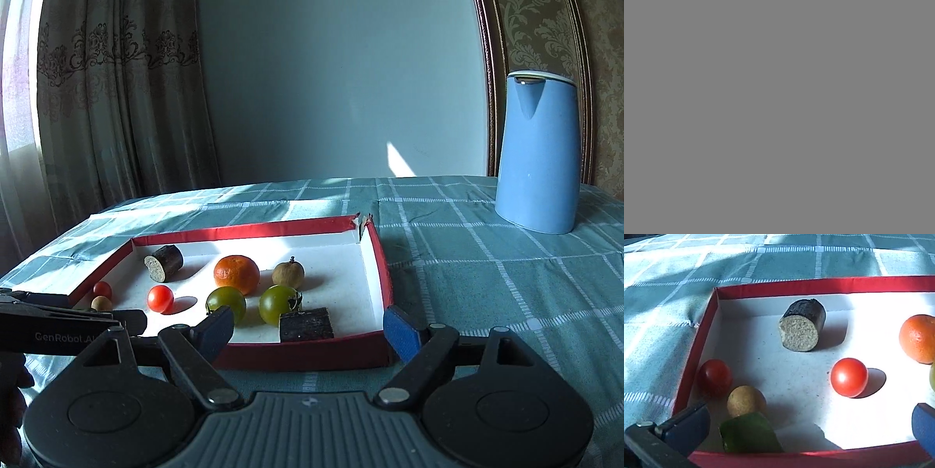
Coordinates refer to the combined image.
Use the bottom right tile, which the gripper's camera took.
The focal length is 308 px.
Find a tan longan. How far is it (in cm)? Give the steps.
Location: (746, 401)
Edge pixels: (726, 402), (764, 399)
Size in the image = sqrt((764 - 726)**2 + (402 - 399)**2) = 38 px
Physical size ~ 2.4 cm
Depth = focal length * physical size / size in the image = 308 * 2.4 / 38 = 19.5 cm
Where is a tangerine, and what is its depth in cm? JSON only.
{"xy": [925, 337], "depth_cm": 22.9}
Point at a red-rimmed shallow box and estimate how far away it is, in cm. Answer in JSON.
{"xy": [803, 457], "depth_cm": 13.8}
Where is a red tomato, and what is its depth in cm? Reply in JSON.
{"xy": [849, 377], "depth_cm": 20.3}
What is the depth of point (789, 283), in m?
0.295
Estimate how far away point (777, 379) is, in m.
0.229
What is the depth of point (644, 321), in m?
0.299
